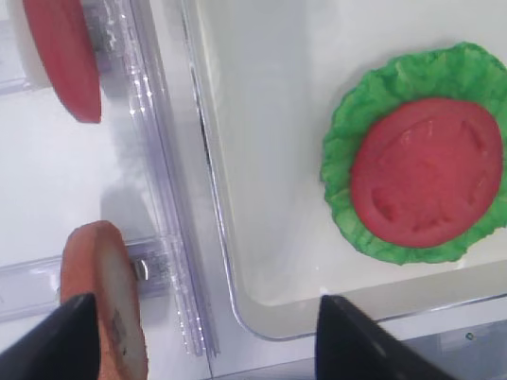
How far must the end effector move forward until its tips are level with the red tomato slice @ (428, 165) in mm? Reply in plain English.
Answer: Along the tool axis, the red tomato slice @ (428, 165) sits beyond the tool tip by 129 mm.
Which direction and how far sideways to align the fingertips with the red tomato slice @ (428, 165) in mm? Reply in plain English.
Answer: The side offset from the fingertips to the red tomato slice @ (428, 165) works out to 115 mm to the right.
